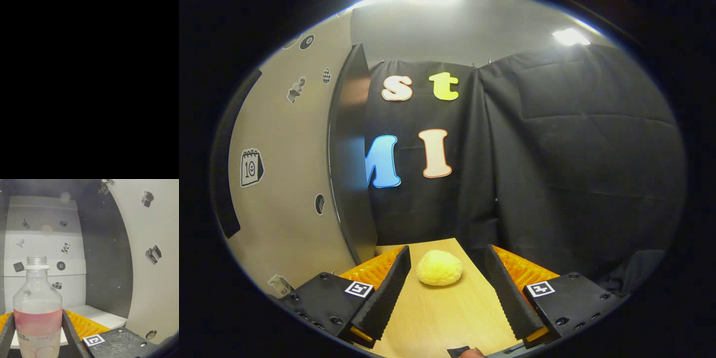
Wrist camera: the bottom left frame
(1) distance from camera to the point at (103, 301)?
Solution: 17.7 inches
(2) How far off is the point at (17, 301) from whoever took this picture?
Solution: 4.3 inches
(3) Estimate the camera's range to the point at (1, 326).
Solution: 3.4 inches
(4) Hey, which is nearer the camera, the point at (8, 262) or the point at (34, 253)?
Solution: the point at (8, 262)
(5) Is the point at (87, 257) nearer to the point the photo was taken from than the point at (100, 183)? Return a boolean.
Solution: false
